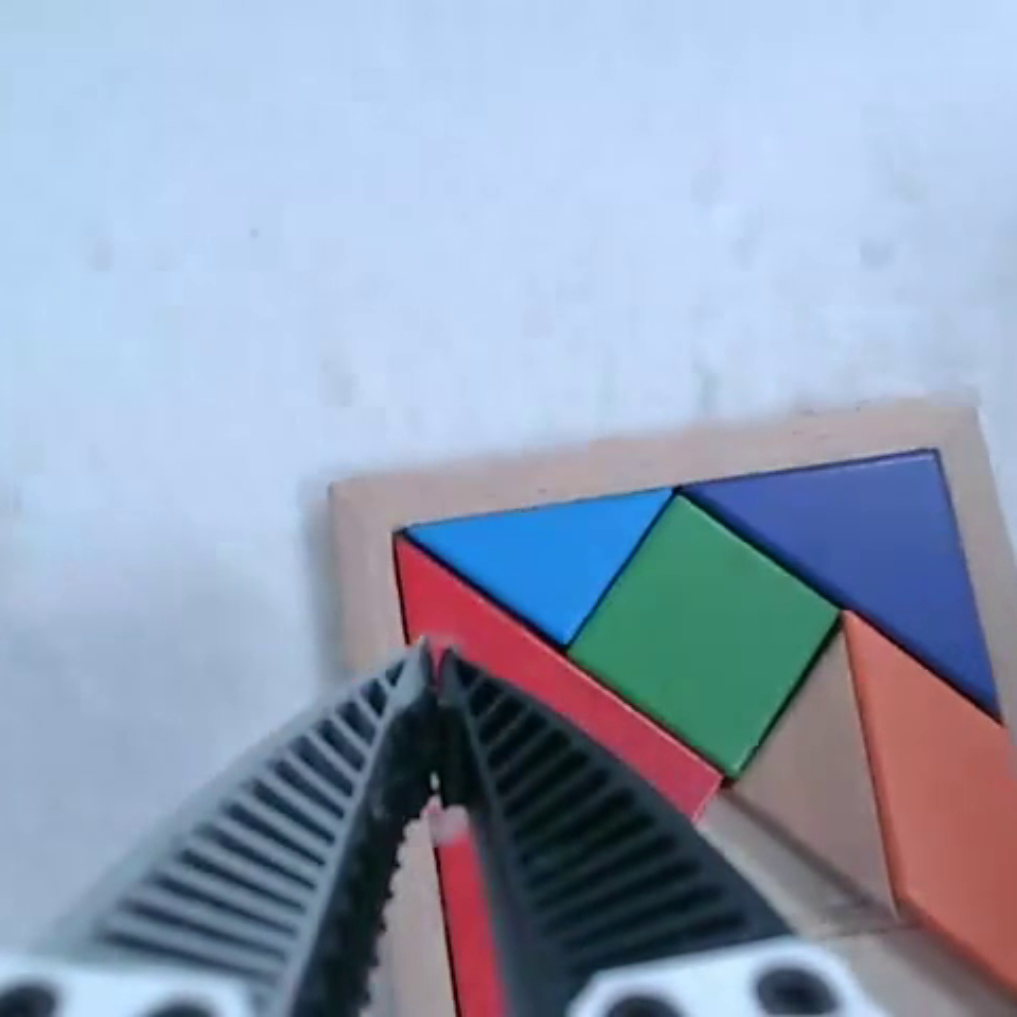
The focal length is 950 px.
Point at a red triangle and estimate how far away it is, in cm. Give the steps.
Location: (441, 609)
Opposite edges: (401, 584), (702, 804)
Apparent span = sqrt((702 - 401)^2 + (804 - 584)^2) = 373 px
True span ≈ 6.1 cm
Depth = focal length * true span / apparent span = 950 * 6.1 / 373 = 15.5 cm
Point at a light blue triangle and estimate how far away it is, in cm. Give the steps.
Location: (545, 560)
Opposite edges: (539, 508), (559, 642)
Apparent span = sqrt((559 - 539)^2 + (642 - 508)^2) = 135 px
True span ≈ 2.3 cm
Depth = focal length * true span / apparent span = 950 * 2.3 / 135 = 16.2 cm
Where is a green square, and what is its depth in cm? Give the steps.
Location: (706, 634)
Opposite edges: (620, 574), (788, 696)
Apparent span = sqrt((788 - 620)^2 + (696 - 574)^2) = 208 px
True span ≈ 3.4 cm
Depth = focal length * true span / apparent span = 950 * 3.4 / 208 = 15.5 cm
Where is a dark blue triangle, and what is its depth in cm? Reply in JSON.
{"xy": [861, 528], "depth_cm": 16.6}
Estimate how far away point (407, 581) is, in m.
0.16
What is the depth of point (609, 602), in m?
0.16
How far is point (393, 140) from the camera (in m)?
0.18
